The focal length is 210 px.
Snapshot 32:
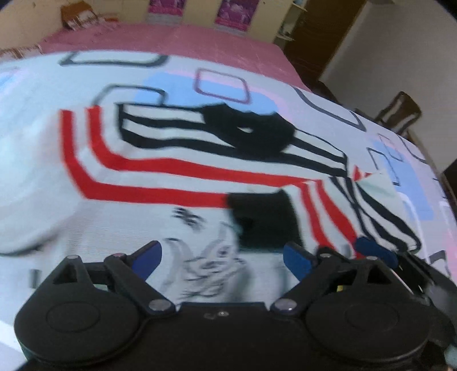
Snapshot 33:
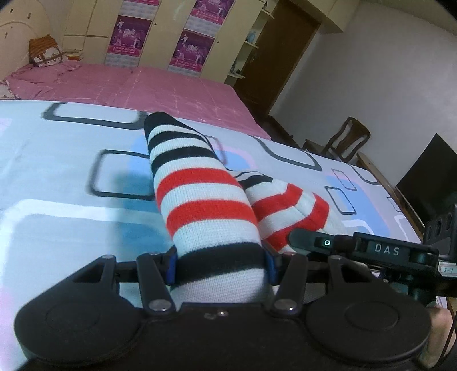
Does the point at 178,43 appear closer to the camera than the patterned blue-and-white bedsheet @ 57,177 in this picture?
no

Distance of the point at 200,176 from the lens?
around 148 mm

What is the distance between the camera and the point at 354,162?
around 1990 mm

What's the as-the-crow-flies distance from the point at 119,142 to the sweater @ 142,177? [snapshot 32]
around 55 mm

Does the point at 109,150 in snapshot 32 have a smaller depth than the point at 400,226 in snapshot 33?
yes

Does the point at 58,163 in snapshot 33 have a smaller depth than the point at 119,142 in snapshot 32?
no

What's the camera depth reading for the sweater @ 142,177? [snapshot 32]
around 199 mm

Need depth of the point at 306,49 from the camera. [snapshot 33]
around 2568 mm

